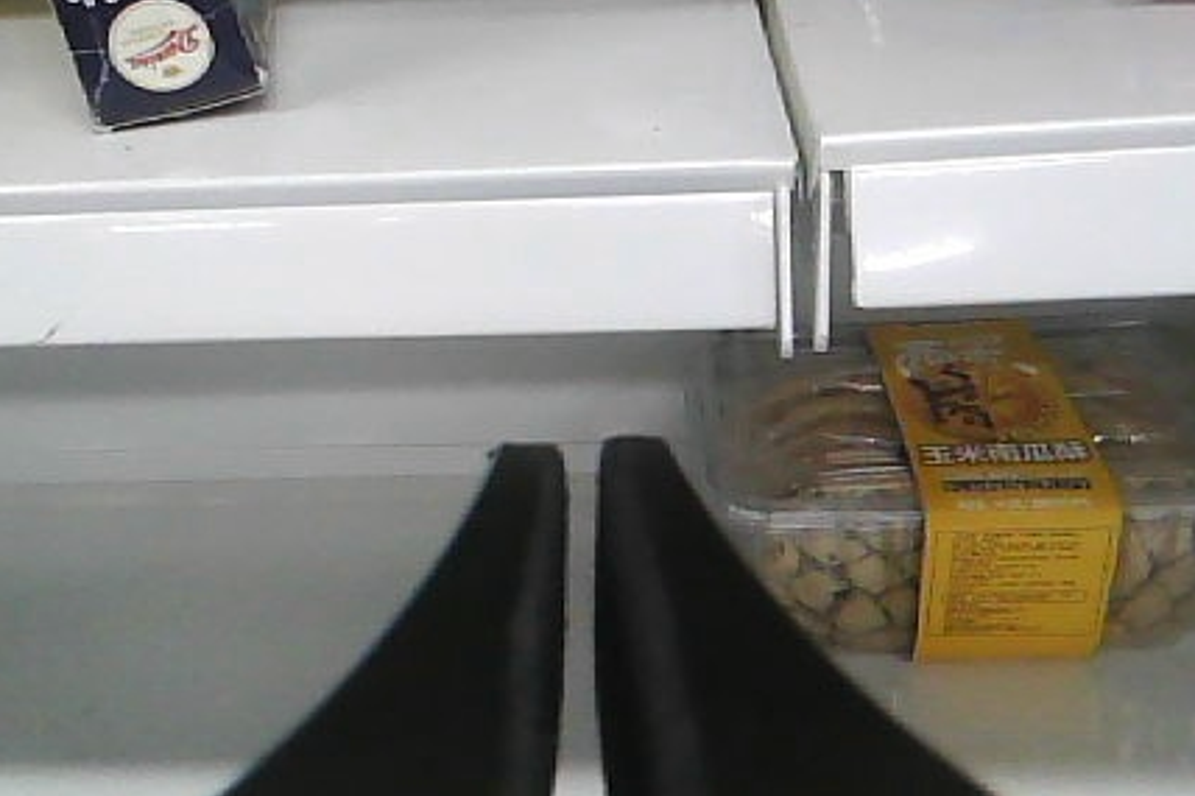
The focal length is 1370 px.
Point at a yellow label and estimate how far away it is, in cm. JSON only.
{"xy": [1023, 501], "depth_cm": 52.3}
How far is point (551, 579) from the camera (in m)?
0.095
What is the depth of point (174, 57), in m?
0.331
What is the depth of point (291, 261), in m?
0.293
